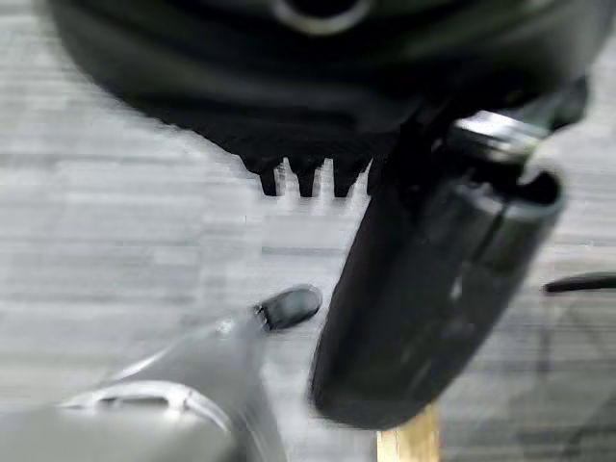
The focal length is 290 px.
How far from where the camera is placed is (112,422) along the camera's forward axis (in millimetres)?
84

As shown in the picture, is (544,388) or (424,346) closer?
(424,346)

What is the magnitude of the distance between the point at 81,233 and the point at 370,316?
2.350 ft

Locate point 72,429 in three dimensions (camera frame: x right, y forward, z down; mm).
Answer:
(-68, 78, 51)

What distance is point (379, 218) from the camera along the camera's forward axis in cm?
6.1

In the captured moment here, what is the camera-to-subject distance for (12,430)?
0.08 meters

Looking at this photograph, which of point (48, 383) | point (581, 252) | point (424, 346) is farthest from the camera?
point (581, 252)

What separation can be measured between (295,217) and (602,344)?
2.256ft

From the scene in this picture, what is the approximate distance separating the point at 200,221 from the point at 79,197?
0.25 m

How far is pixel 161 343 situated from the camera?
0.55 metres

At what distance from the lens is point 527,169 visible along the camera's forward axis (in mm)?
51

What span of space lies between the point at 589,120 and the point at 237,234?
87.9 cm

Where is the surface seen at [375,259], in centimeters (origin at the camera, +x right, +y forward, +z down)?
(1.1, 6.1, 0.4)

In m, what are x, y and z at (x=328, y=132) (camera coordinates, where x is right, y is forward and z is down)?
(0.001, 0.063, -0.023)

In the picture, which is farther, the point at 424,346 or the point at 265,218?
the point at 265,218

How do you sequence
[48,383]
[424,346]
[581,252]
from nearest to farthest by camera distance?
[424,346], [48,383], [581,252]

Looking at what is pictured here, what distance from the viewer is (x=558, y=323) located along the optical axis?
60.3 cm

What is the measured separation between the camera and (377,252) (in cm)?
6.1

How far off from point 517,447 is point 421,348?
2.302ft

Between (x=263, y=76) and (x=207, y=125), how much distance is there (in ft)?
0.07

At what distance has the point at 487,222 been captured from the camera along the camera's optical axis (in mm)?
47

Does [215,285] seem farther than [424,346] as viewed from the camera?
Yes

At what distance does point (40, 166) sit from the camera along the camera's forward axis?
607 mm
